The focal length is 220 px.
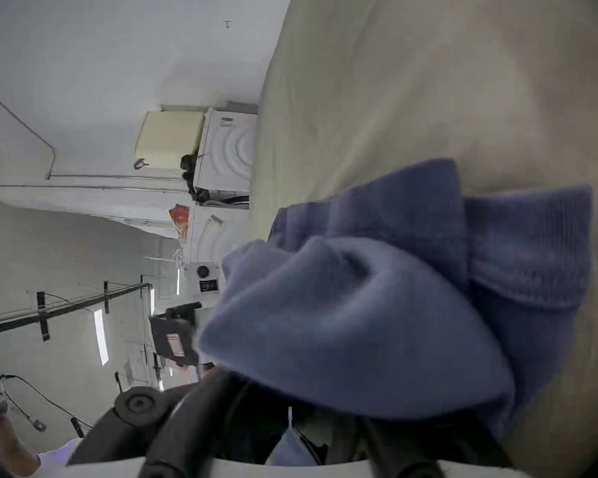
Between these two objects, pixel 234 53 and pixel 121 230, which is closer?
pixel 234 53

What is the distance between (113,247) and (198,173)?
4.911 m

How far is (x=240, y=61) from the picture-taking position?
89.2cm

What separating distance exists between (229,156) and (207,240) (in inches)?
19.73

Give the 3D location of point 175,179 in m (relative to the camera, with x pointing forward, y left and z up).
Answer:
(1.835, 1.210, 0.563)

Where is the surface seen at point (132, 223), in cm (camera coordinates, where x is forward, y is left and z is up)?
(257.8, 244.5, 18.4)

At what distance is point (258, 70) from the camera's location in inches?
37.89

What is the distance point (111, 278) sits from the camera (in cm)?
377.2

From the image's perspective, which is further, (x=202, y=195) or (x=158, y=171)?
(x=158, y=171)

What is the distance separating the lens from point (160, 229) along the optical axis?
2837 millimetres

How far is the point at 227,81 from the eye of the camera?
1.038m

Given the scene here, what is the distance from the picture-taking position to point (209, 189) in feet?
3.632

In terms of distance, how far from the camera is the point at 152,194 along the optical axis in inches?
70.23

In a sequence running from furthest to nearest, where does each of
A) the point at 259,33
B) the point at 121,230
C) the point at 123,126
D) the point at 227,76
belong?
1. the point at 121,230
2. the point at 123,126
3. the point at 227,76
4. the point at 259,33

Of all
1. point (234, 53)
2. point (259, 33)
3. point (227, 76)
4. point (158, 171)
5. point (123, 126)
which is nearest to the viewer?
point (259, 33)

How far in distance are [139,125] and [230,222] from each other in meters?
1.348

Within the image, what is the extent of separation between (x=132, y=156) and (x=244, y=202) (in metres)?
1.625

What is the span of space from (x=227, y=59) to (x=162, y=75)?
447 millimetres

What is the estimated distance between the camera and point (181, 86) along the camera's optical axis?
1.026m

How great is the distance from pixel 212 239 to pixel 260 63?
3.308ft

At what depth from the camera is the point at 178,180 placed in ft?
6.055

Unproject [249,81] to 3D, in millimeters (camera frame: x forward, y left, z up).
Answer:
(1049, 297, 945)
